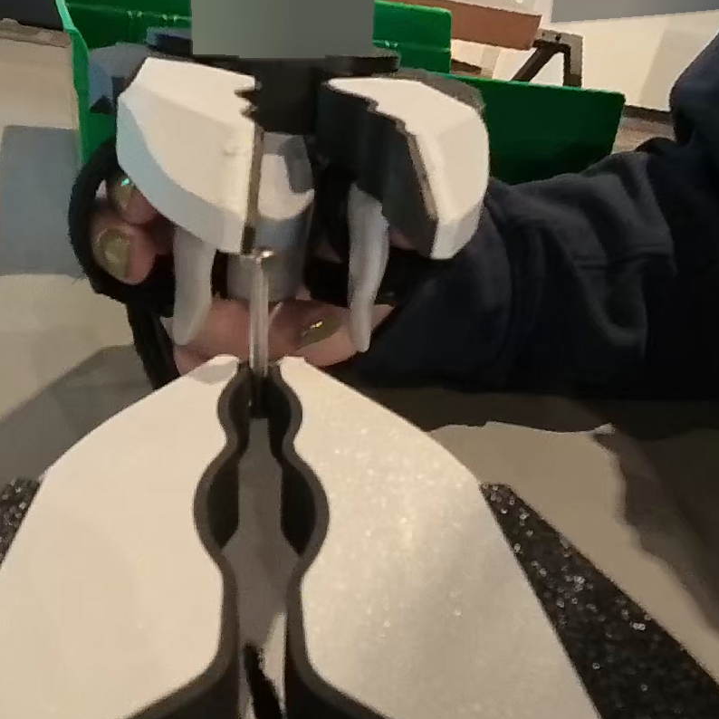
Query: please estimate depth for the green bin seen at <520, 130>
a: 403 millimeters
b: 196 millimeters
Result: a: 403 millimeters
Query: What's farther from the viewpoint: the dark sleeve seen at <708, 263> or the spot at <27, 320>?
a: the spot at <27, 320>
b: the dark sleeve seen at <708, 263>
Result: b: the dark sleeve seen at <708, 263>
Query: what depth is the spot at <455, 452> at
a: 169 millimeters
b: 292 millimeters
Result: b: 292 millimeters
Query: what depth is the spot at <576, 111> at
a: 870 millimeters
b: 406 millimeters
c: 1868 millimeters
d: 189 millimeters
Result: b: 406 millimeters
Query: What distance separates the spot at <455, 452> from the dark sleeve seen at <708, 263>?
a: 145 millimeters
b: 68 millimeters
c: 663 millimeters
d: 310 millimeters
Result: a: 145 millimeters
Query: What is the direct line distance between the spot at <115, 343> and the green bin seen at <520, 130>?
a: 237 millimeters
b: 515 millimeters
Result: a: 237 millimeters
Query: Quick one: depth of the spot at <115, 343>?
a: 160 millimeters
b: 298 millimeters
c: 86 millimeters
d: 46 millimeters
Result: b: 298 millimeters
